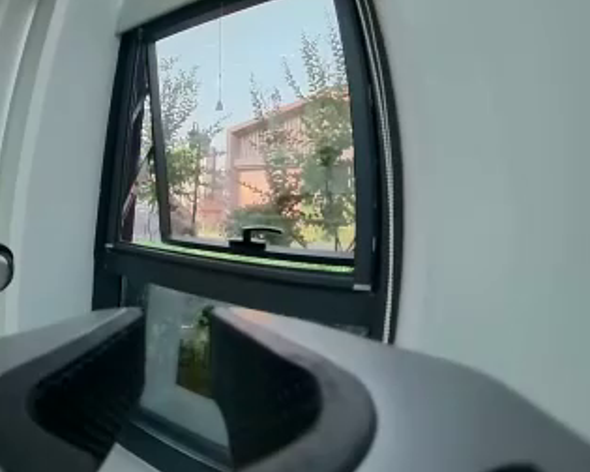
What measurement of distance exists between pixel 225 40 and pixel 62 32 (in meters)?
0.506

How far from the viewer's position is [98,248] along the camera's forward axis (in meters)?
0.700

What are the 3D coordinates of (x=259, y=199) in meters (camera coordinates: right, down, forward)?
(-0.101, -0.106, 0.847)

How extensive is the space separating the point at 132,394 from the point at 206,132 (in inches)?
33.97

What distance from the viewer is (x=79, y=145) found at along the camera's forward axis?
583 millimetres

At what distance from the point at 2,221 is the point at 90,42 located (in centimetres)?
99.7

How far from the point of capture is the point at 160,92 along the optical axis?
2.727 feet

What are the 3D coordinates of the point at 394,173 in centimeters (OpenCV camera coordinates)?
(17.5, -10.2, 51.3)

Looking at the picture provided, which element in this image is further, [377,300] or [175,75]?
[175,75]

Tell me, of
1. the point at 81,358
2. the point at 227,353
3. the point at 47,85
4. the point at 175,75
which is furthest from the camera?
the point at 175,75

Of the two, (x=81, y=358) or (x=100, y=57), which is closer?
(x=81, y=358)

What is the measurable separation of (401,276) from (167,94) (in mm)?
874

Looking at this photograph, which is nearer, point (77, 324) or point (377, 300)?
point (77, 324)

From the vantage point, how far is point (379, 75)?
0.509 meters

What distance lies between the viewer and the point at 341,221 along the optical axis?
2.643 ft

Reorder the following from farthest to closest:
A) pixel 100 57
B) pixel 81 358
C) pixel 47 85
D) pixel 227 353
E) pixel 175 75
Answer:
1. pixel 175 75
2. pixel 100 57
3. pixel 47 85
4. pixel 227 353
5. pixel 81 358

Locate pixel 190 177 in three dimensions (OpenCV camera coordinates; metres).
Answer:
(-0.339, -0.191, 0.885)

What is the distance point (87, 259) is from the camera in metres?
0.667

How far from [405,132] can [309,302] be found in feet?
1.178

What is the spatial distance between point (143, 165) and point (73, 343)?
3.039 ft

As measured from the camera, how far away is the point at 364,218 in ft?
1.847

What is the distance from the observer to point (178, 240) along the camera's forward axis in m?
0.943

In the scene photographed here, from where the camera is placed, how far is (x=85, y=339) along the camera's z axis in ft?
0.220
